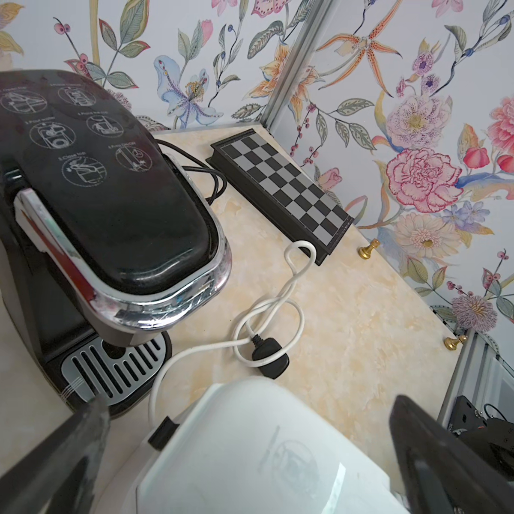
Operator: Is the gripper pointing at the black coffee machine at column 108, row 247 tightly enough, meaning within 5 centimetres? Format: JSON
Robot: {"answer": false}
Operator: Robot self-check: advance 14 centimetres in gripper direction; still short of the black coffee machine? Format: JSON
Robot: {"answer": false}
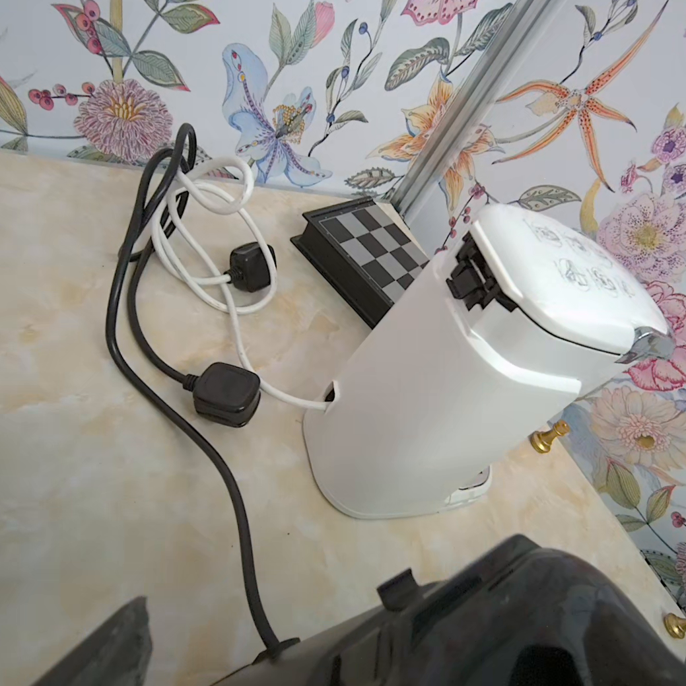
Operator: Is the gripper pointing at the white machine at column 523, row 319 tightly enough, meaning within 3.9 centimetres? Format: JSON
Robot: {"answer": false}
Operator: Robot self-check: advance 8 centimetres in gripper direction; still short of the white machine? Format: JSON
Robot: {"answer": true}
